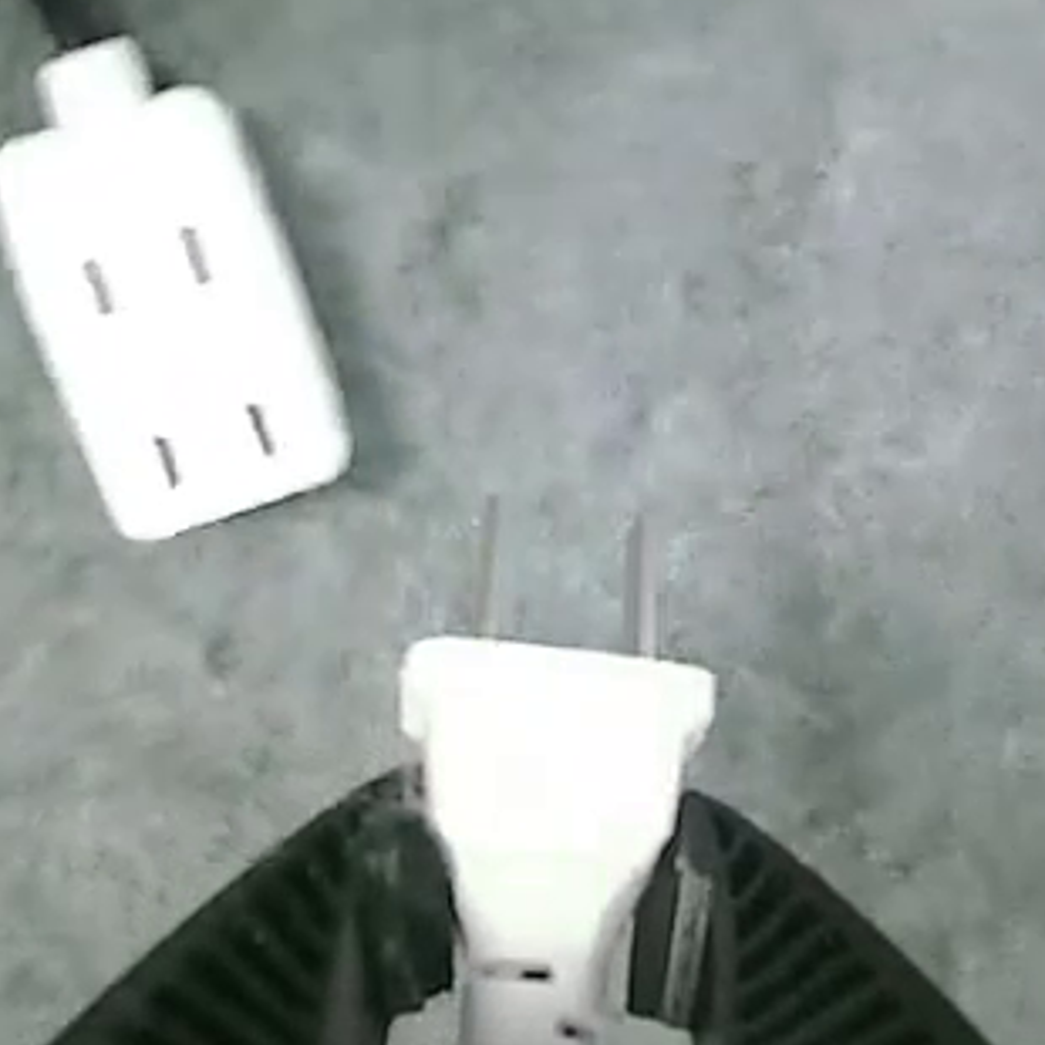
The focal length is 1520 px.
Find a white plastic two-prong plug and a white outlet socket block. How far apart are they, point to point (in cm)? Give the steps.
White plastic two-prong plug: pixel (551, 746), depth: about 12.0 cm
White outlet socket block: pixel (170, 325), depth: about 18.3 cm
Gap in the image plane: about 6.6 cm
Depth gap = 18.3 - 12.0 = 6.3 cm
Distance = sqrt(gap in the image plane^2 + depth gap^2) = sqrt(6.6^2 + 6.3^2) = 9.1 cm
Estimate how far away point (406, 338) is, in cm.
20.7
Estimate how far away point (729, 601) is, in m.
0.23
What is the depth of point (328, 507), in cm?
21.2
